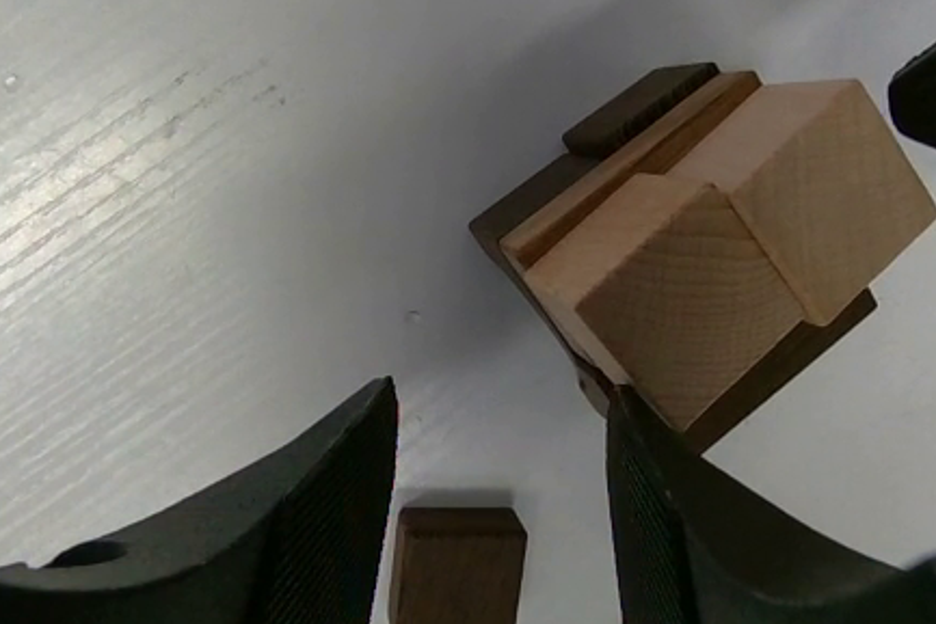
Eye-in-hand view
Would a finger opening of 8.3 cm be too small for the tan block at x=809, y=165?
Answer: Nope.
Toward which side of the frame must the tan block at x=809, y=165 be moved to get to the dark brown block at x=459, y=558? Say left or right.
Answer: Left.
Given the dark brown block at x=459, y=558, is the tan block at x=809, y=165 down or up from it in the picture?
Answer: Up.
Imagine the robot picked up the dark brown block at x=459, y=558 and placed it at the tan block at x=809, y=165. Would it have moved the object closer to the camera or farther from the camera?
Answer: Closer.
